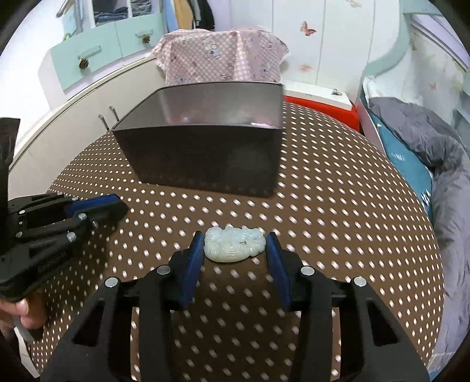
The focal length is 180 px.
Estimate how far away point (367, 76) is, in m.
0.900
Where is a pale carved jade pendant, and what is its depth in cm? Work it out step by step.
Pixel: (233, 246)
Edges: (234, 227), (235, 262)
Size in the image = √((235 − 234)² + (262 − 227)²) = 35 px
Real size ≈ 2.5 cm
Depth = focal length × real size ÷ size in the image = 180 × 2.5 ÷ 35 = 12.9 cm
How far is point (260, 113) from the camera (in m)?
0.183
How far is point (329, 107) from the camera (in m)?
1.019
